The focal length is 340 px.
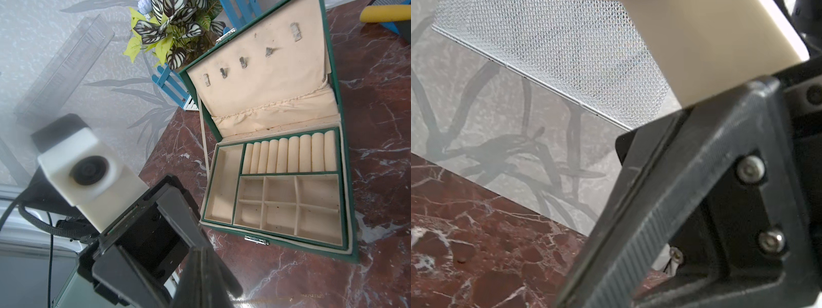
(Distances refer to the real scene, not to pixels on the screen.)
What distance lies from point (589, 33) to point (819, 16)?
48.5 centimetres

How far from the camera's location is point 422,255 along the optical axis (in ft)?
1.353

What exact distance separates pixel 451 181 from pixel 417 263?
210 mm

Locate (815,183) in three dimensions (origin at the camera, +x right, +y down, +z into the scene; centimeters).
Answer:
(6.1, 0.9, 10.0)

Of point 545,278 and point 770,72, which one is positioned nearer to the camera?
point 770,72

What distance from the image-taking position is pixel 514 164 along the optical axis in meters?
0.682

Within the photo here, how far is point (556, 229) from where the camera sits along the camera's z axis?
591mm

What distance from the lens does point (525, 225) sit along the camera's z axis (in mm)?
563

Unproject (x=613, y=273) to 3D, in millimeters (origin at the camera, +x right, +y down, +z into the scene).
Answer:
(-1, 24, 69)

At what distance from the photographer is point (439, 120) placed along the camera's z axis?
68.2cm

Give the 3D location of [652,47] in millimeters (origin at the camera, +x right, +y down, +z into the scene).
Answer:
(13, -33, 120)

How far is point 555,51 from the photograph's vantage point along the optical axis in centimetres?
60.5

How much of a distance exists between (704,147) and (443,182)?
0.585 metres

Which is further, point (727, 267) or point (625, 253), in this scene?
point (727, 267)

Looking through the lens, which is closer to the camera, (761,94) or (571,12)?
(761,94)

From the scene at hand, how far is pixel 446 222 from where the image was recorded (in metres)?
0.487

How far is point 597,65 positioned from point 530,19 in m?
0.131

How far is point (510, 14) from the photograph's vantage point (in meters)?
0.608

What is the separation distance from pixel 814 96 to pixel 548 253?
0.480m

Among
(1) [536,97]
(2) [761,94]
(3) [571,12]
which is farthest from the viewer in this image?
(1) [536,97]

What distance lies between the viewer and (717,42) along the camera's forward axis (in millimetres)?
111

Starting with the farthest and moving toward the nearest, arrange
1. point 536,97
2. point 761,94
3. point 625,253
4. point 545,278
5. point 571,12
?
1. point 536,97
2. point 571,12
3. point 545,278
4. point 761,94
5. point 625,253
